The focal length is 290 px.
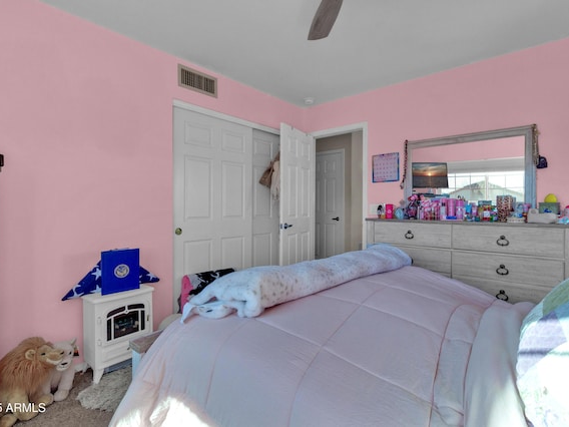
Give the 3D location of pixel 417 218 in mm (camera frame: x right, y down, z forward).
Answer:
(1346, 46, 2879)

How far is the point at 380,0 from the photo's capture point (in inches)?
74.7

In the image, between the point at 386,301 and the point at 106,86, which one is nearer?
the point at 386,301

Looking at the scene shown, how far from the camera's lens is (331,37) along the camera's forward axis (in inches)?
92.1

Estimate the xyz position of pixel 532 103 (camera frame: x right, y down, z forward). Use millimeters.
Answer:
(2130, -941, 2404)

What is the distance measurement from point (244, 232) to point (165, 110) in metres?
1.49

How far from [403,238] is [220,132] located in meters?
2.17

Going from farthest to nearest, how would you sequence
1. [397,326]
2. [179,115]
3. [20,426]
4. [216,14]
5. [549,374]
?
[179,115]
[216,14]
[20,426]
[397,326]
[549,374]

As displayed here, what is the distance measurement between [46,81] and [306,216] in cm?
275

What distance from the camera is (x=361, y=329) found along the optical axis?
96 cm

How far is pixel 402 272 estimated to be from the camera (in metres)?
1.70

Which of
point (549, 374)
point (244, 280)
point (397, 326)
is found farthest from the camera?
point (244, 280)

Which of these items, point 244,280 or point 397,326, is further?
point 244,280

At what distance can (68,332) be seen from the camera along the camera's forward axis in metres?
2.16

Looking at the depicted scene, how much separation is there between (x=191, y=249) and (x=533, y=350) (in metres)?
2.76

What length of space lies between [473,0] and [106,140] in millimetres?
2813

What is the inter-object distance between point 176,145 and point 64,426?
7.15ft

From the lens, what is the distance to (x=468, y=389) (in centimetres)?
67

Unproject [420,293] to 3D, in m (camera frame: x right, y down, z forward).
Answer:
(0.62, 0.36, 1.30)

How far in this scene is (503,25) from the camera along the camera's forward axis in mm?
2124

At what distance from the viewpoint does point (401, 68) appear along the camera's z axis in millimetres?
2826

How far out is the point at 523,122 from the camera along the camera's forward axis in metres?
2.45

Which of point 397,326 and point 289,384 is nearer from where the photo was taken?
point 289,384
